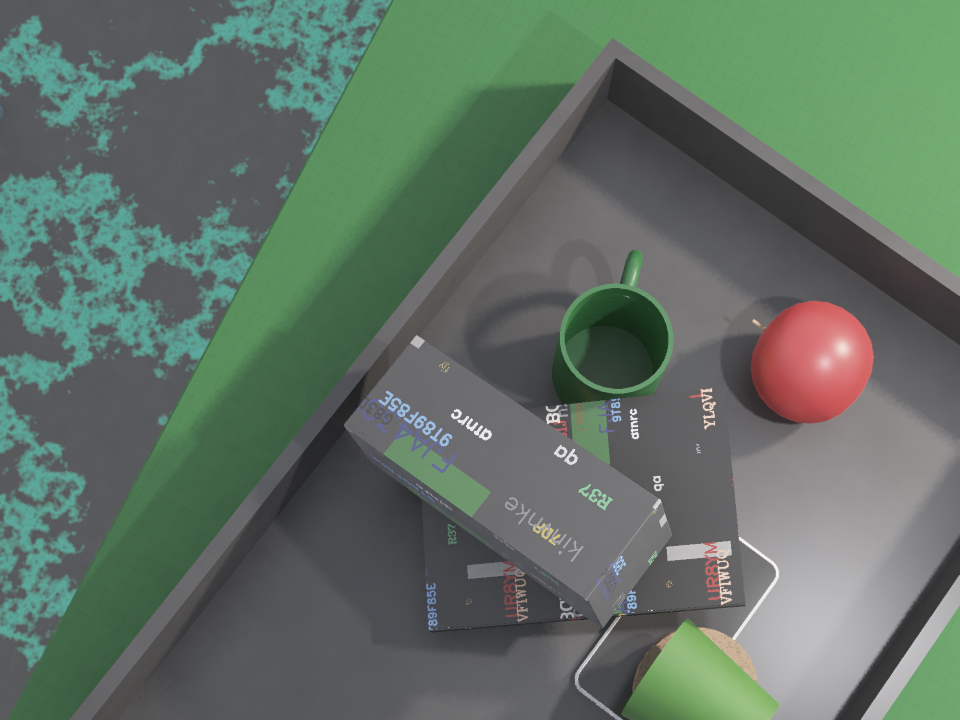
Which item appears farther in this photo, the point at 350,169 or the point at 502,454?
the point at 350,169

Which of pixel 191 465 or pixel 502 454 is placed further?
pixel 191 465

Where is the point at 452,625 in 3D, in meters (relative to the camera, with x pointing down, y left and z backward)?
(0.168, 0.017, -1.098)

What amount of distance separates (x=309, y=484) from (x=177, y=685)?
0.519ft

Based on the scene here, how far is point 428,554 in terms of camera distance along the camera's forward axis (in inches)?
43.80

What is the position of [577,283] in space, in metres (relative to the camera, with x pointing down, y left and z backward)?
(-0.054, -0.068, -1.212)

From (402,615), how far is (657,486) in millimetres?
198

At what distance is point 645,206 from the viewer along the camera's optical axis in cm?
122.7

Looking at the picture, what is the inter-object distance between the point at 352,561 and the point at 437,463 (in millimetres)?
150

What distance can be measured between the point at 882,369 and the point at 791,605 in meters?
0.18

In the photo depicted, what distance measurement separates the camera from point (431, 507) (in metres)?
1.12

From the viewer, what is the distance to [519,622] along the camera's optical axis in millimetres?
1090

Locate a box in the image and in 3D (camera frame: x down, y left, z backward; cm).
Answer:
(511, 480), at (7.2, -1.9, -103.2)

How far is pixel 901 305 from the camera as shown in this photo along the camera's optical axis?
1211 millimetres

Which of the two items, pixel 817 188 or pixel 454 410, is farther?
pixel 817 188

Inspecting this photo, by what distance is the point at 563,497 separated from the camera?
3.351 ft

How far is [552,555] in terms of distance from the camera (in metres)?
1.01

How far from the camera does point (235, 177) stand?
212.9cm
